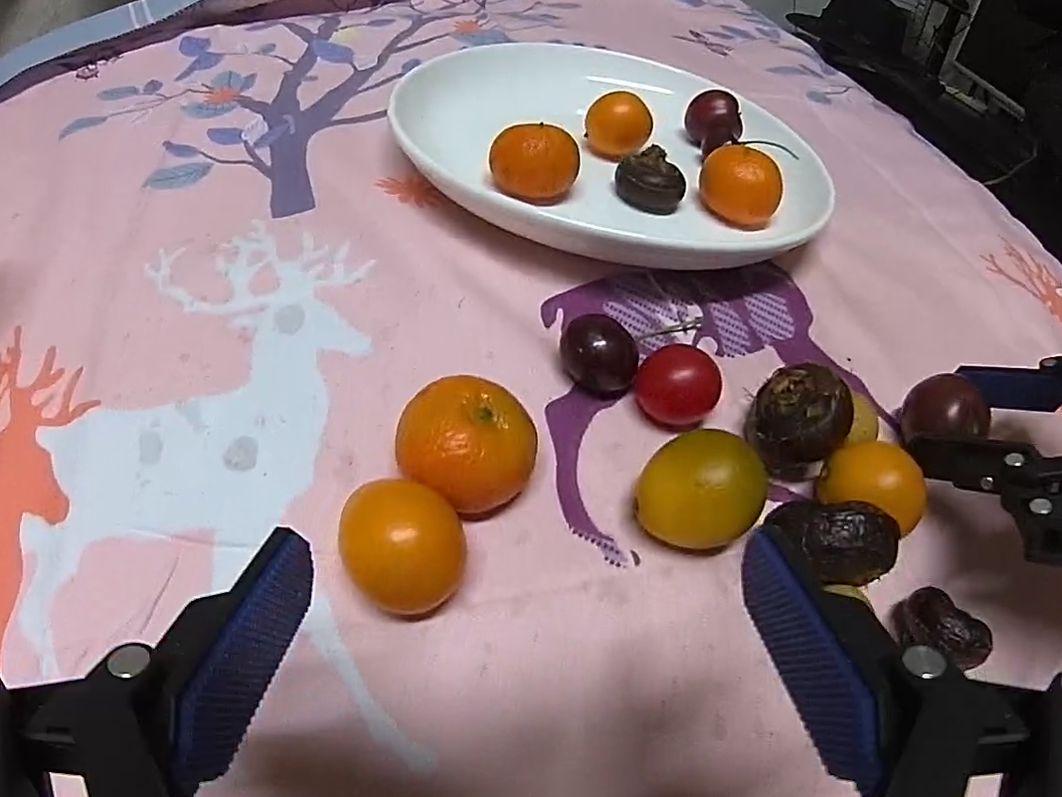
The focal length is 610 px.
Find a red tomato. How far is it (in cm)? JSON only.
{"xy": [674, 387], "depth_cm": 20.5}
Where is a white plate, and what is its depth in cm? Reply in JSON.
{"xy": [453, 103], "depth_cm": 34.3}
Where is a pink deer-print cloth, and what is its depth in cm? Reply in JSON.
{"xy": [564, 791], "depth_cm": 13.1}
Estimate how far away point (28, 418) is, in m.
0.176
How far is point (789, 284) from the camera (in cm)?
28.4
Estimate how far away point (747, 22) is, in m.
0.627
